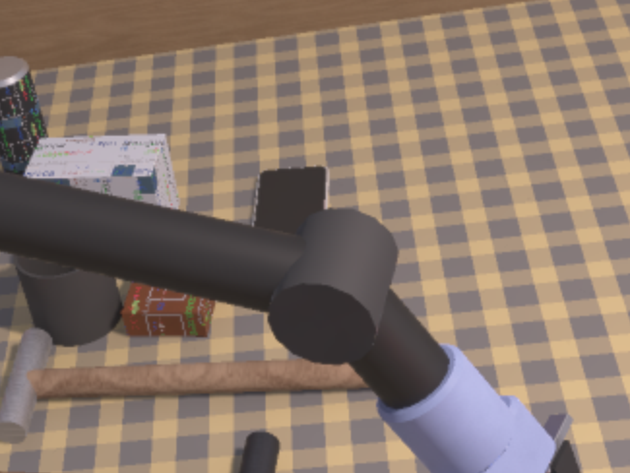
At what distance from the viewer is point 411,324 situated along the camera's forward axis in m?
0.673

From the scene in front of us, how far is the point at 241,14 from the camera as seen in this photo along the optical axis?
1.726 metres

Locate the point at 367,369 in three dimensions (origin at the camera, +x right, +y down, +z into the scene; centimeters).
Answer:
(2.6, 6.6, 67.2)

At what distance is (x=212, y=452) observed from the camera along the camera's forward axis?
104.2 centimetres

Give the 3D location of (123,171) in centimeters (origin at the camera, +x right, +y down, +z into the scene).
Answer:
(-17.2, -5.9, 121.2)

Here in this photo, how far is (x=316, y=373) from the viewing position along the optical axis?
1068 millimetres

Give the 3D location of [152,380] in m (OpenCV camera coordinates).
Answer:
(-0.131, 0.117, 1.082)

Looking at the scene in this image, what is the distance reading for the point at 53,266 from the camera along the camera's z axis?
1.193m

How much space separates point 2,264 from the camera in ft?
4.128

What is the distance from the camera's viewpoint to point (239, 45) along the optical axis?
1.522m

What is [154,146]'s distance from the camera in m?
1.238

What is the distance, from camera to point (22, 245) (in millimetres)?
671
